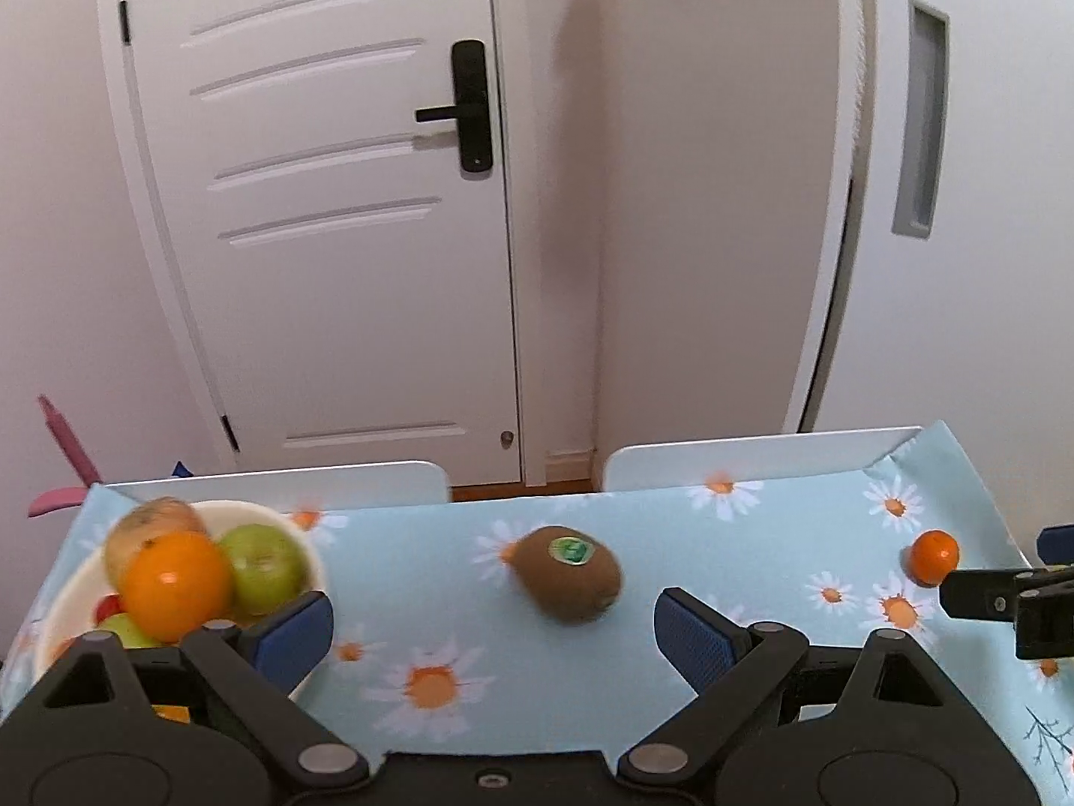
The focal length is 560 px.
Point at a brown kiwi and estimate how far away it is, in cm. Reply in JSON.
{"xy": [565, 574], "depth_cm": 28.7}
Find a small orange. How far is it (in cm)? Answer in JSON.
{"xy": [934, 555], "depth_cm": 27.6}
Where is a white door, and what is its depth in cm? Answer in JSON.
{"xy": [352, 214], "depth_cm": 105.1}
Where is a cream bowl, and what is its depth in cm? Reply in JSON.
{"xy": [78, 589], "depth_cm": 29.3}
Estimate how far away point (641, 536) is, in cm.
34.6
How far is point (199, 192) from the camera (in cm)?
98.1
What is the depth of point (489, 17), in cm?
80.0
